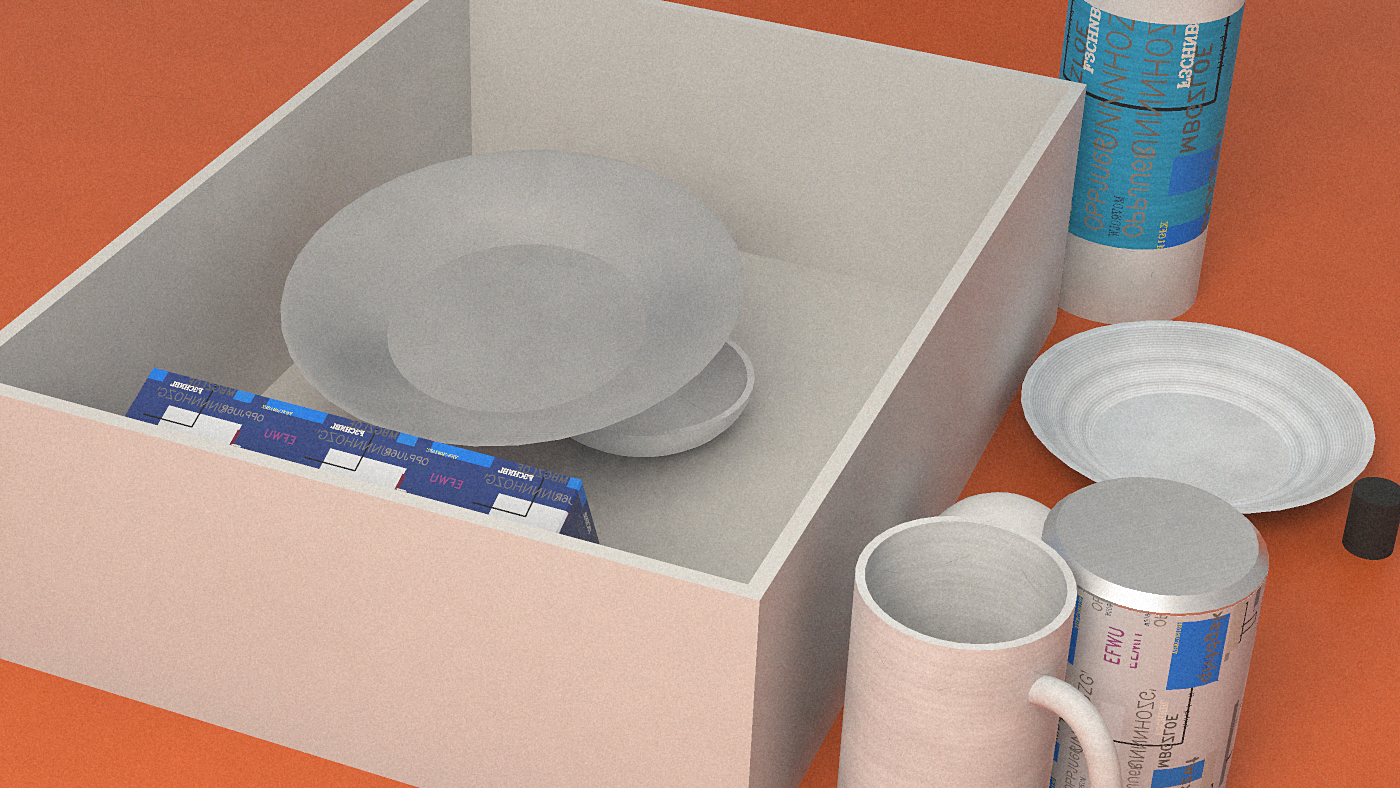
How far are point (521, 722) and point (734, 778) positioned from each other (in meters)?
0.076

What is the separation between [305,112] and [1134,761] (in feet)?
1.470

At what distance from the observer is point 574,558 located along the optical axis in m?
0.787

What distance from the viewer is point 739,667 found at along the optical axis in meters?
0.784

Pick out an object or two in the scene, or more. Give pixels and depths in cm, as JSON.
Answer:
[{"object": "can", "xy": [1158, 626], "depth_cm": 79.5}, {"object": "plate", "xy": [512, 297], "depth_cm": 101.2}]

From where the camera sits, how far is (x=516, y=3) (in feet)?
3.817

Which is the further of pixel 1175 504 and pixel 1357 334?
pixel 1357 334

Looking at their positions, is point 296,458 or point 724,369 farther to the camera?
point 724,369

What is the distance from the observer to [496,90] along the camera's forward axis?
119.2cm

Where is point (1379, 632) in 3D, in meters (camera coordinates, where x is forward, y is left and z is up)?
(0.960, -0.261, -0.092)

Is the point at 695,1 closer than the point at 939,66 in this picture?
No

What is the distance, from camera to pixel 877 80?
111.2 cm

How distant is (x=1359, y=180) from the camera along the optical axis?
1275 millimetres

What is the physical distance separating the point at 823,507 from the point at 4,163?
593 millimetres

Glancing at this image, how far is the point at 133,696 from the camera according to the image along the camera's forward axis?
901mm

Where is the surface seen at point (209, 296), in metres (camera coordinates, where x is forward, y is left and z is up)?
(1.006, 0.197, 0.039)

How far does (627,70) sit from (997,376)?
0.241 metres

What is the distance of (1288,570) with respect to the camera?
39.04 inches
